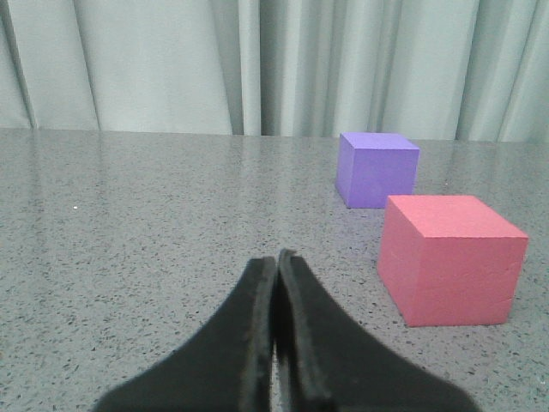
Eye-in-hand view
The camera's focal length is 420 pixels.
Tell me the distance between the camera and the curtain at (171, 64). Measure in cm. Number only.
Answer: 61.0
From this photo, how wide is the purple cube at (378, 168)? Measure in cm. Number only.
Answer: 8.0
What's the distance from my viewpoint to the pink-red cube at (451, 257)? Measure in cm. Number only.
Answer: 23.2
